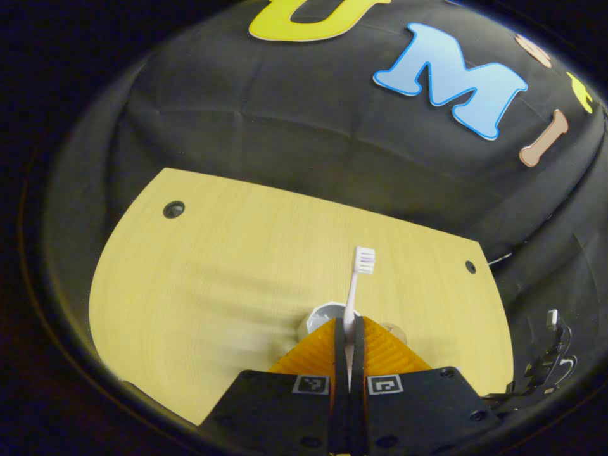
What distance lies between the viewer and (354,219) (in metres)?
0.495

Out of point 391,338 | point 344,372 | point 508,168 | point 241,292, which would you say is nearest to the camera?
point 344,372

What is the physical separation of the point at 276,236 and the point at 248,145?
1.095 feet

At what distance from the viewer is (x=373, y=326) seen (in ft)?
0.385

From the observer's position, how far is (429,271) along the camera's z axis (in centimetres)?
41.4

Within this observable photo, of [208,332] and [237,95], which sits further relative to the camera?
[237,95]

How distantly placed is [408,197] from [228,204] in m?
0.520

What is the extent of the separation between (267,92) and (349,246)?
49.1cm

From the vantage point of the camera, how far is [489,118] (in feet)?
0.921

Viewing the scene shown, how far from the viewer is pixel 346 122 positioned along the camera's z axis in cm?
43.9

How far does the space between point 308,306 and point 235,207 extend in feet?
0.937

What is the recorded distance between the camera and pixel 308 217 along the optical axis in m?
0.467

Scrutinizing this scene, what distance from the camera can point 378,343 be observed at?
9.4 cm

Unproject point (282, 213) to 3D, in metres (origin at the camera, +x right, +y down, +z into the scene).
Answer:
(-0.051, -0.038, 0.458)

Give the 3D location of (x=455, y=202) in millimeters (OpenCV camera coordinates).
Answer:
(506, -101, 538)

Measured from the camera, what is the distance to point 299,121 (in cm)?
45.9

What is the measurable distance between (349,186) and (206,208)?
0.405m

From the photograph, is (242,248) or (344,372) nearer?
(344,372)

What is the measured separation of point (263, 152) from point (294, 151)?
0.093 m

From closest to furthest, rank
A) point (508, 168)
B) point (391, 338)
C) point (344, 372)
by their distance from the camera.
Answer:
point (344, 372) < point (391, 338) < point (508, 168)

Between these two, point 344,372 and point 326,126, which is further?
point 326,126

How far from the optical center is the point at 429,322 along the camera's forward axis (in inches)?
12.43

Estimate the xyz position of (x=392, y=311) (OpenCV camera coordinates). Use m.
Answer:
(0.166, 0.187, 0.332)
